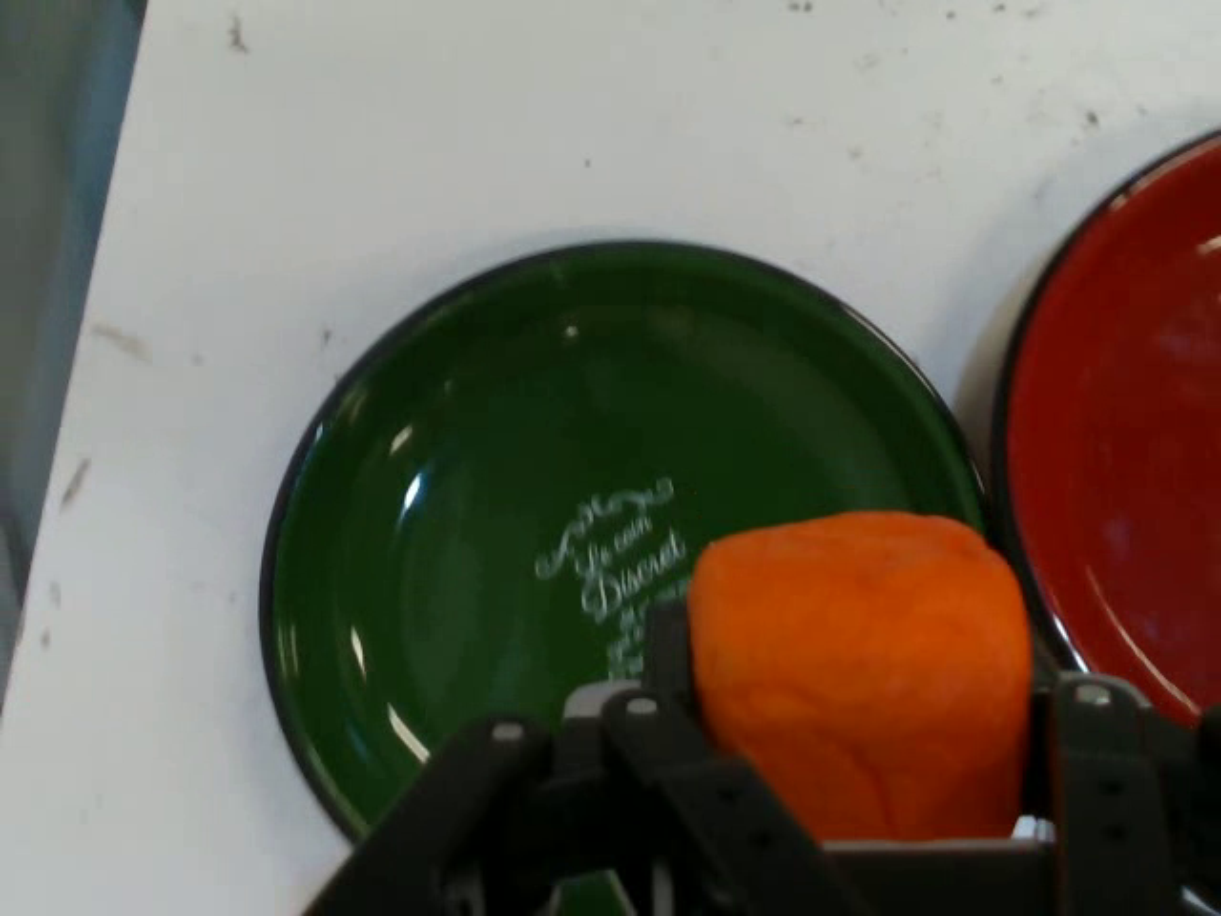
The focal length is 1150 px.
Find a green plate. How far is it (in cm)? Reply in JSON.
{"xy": [458, 573], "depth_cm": 37.9}
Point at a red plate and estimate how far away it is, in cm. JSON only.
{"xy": [1128, 422], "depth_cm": 37.4}
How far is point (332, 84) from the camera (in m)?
0.437
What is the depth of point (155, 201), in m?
0.428
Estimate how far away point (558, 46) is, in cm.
43.4
